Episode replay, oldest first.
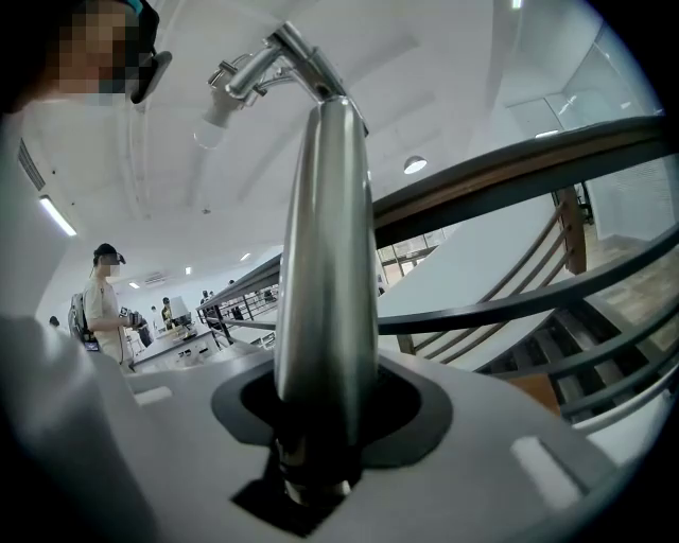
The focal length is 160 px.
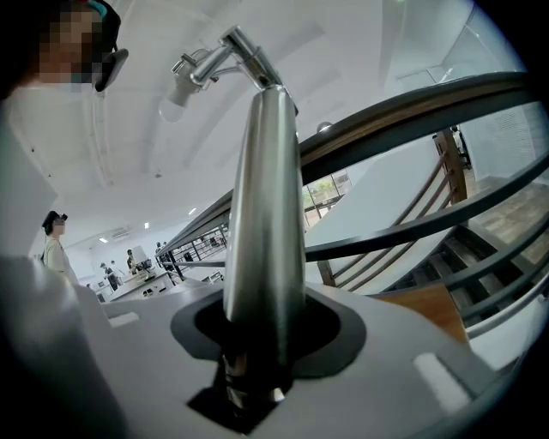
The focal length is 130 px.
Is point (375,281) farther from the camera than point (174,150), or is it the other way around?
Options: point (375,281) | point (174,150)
point (174,150)
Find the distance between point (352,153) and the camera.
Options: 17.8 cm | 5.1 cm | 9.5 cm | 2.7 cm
17.8 cm
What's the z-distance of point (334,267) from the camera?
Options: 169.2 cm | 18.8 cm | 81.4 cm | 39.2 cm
169.2 cm
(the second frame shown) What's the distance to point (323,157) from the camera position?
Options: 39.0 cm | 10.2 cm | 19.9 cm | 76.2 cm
19.9 cm
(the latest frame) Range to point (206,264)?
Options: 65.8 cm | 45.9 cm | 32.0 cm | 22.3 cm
65.8 cm
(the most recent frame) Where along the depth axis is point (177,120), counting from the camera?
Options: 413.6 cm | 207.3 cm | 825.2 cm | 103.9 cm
207.3 cm
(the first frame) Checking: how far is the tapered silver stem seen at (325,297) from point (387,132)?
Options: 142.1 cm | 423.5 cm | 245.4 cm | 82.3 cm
423.5 cm
